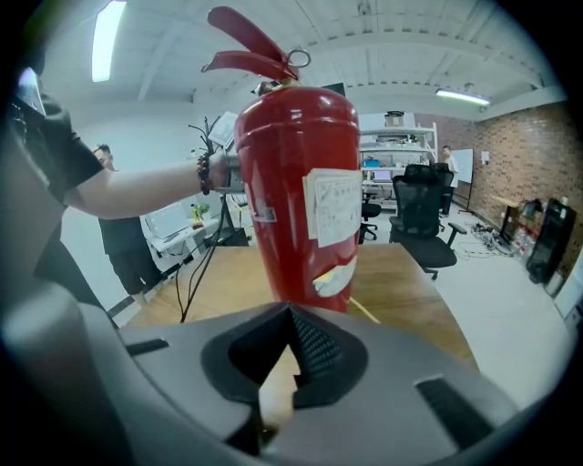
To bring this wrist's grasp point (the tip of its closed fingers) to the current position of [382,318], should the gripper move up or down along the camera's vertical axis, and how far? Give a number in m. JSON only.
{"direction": "down", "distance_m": 0.156}

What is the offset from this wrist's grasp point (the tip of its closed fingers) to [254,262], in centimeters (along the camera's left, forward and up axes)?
(14.5, 45.9, -8.1)

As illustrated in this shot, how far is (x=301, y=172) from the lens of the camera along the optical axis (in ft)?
0.30

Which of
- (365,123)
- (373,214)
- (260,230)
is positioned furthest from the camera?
(365,123)

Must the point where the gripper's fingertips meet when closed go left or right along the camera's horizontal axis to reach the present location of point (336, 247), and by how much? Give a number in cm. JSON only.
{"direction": "right", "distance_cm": 4.8}

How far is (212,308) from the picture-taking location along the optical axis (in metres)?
0.36

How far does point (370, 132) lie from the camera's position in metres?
2.37

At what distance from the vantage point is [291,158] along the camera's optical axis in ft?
0.29

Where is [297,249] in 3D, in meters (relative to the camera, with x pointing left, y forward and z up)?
(-0.006, 0.117, -0.016)

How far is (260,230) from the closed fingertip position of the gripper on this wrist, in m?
0.06

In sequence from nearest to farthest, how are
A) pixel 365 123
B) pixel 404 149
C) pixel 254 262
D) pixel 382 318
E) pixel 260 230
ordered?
pixel 260 230
pixel 382 318
pixel 254 262
pixel 404 149
pixel 365 123

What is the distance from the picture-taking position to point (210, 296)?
40.6cm

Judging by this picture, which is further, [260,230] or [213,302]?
[213,302]

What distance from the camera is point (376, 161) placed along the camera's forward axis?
2.37 meters

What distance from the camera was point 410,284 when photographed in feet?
1.04

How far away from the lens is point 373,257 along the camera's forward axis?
0.47 meters

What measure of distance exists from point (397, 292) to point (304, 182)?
1.375ft

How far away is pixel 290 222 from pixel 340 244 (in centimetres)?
4.9

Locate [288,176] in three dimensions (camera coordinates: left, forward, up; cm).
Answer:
(0.1, 9.4, 3.9)

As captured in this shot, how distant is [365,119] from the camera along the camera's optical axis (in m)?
2.38

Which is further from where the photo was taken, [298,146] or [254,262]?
[254,262]

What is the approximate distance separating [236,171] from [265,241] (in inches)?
6.37

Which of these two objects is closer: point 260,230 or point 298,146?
point 298,146

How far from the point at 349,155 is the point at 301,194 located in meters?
0.05

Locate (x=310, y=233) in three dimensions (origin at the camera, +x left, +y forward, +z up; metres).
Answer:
(-0.016, 0.109, -0.002)

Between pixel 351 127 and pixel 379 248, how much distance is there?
1.836ft
